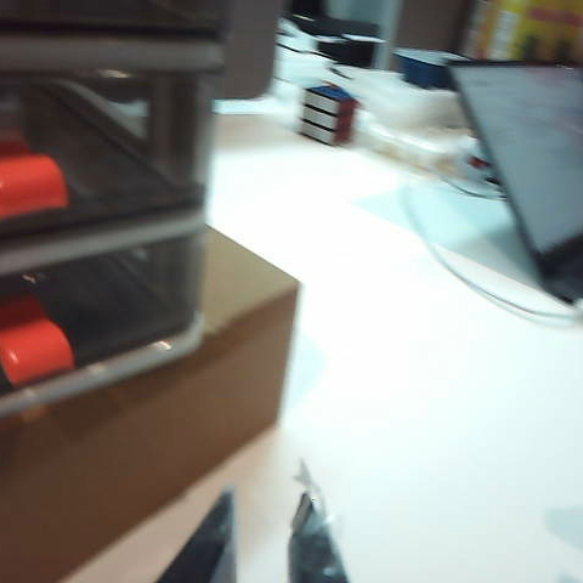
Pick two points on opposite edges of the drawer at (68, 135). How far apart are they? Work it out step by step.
Actual span ~ 4.1 cm
Endpoints: (67, 75), (70, 225)
Apparent span = sqrt((70 - 67)**2 + (225 - 75)**2) = 150 px
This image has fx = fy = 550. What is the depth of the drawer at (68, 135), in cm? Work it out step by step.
Distance = focal length * actual span / apparent span = 550 * 4.1 / 150 = 15.0 cm
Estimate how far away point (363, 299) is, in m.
0.439
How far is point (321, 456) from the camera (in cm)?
29.7
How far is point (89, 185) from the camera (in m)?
0.157
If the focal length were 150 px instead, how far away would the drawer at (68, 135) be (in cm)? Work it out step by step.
Distance = focal length * actual span / apparent span = 150 * 4.1 / 150 = 4.1 cm
